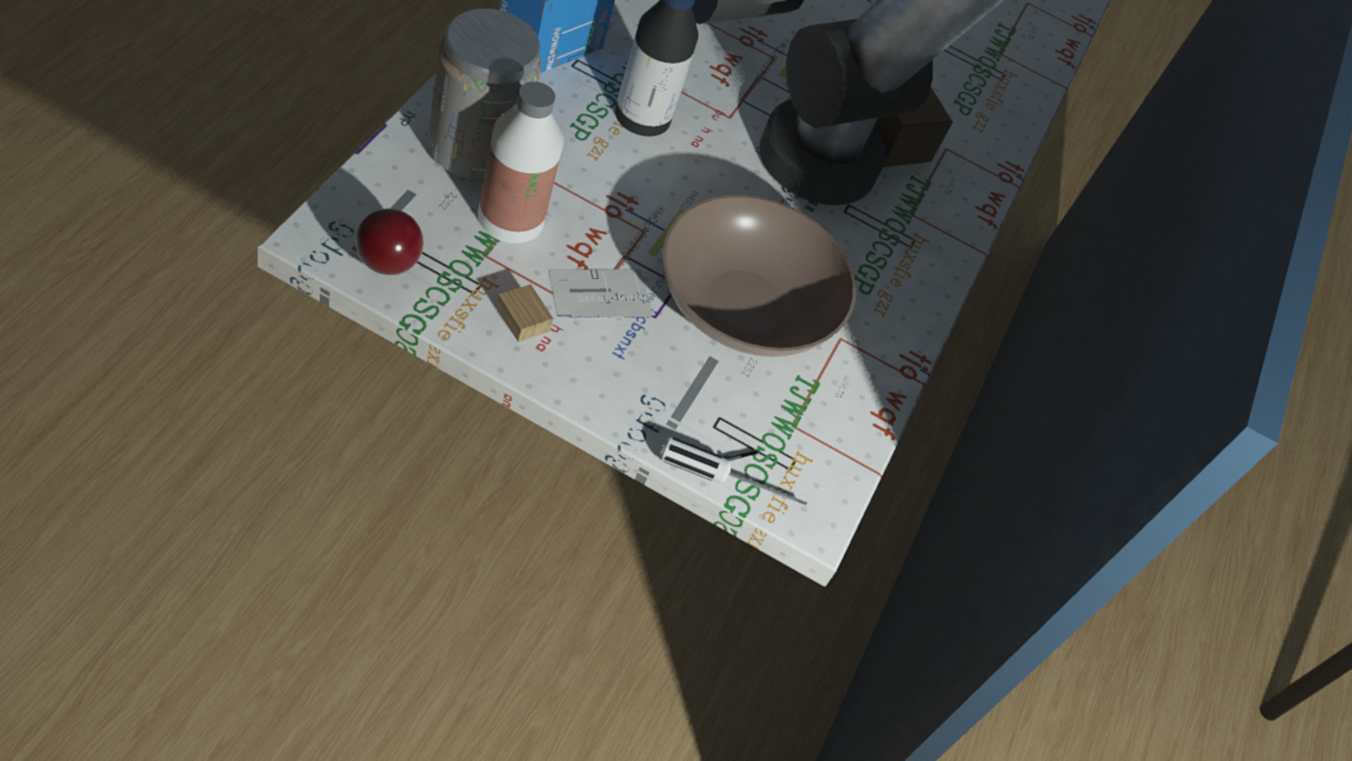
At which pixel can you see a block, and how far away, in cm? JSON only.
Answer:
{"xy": [524, 313], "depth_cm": 117.0}

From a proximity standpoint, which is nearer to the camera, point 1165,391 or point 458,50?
point 1165,391

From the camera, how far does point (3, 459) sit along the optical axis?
5.790 ft

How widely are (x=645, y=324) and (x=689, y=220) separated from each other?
0.353 feet

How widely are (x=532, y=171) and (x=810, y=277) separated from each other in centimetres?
28.2

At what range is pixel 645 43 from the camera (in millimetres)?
1275

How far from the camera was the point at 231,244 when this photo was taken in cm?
204.6

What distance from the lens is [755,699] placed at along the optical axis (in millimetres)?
1821

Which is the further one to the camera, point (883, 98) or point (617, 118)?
point (617, 118)

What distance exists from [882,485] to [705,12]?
95.8cm

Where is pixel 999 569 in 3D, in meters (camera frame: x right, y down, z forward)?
(0.305, 0.179, 1.305)

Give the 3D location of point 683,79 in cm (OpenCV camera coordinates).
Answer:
(0.7, -28.7, 131.5)

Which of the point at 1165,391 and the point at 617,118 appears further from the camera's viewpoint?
the point at 617,118

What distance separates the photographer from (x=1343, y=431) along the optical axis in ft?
7.809

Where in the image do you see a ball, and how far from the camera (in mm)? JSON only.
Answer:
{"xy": [389, 241], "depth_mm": 1139}

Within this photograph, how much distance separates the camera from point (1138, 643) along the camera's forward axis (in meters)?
2.019

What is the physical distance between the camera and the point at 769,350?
3.842 feet

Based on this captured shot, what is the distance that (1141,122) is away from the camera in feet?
6.801

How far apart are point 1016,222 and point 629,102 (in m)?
1.333
